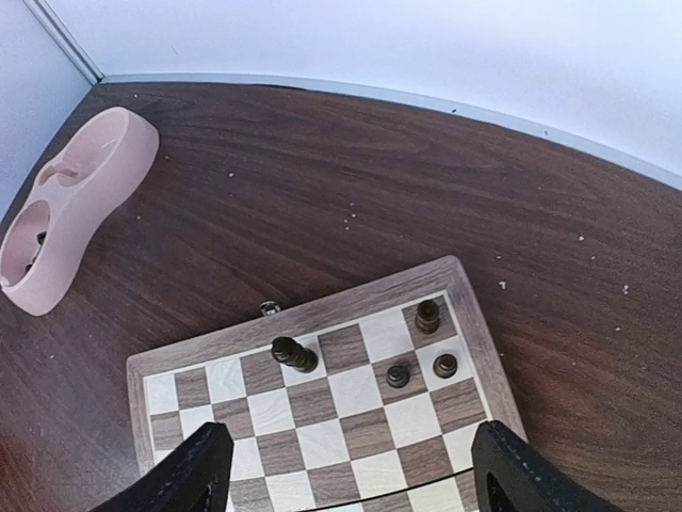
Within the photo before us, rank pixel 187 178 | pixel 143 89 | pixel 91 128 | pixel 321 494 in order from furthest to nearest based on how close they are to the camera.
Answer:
pixel 143 89 → pixel 91 128 → pixel 187 178 → pixel 321 494

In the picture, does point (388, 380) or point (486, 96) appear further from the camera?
point (486, 96)

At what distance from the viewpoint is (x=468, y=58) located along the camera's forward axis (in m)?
0.305

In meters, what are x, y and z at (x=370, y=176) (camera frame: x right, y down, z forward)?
(0.022, -0.070, 0.325)

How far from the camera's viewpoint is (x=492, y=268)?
268 mm

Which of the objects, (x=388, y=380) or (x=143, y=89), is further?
(x=143, y=89)

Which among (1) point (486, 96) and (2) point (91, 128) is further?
(2) point (91, 128)

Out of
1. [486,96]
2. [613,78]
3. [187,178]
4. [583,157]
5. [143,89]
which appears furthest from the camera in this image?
[143,89]

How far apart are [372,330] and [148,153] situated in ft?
1.151

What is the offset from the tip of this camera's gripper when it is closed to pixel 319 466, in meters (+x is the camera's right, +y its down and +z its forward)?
(-0.019, 0.085, 0.117)

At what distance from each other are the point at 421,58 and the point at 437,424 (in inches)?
13.07

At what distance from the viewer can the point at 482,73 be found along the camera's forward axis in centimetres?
31.3

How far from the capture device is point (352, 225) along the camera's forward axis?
12.08 inches

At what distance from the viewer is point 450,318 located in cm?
23.5

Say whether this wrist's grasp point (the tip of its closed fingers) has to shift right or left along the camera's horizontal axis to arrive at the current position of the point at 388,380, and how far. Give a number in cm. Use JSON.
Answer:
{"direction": "right", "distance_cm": 2.5}

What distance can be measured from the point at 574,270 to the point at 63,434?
0.522 meters

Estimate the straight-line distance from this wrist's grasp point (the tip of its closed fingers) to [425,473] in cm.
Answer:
14.1

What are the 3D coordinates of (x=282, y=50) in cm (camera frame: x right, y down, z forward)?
(-7.8, -24.9, 39.4)

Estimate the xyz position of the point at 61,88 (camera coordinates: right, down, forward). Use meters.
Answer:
(-0.584, -0.338, 0.526)

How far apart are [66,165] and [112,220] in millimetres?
130

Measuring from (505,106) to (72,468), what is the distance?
23.45 inches

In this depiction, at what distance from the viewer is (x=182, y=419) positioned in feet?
0.779

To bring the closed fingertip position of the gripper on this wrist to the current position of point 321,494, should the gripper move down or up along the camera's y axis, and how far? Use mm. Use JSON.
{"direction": "down", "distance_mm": 103}

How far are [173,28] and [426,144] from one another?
0.402 m

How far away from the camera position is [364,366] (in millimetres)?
233

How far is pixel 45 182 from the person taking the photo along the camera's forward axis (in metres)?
0.383

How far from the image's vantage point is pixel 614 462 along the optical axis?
186 millimetres
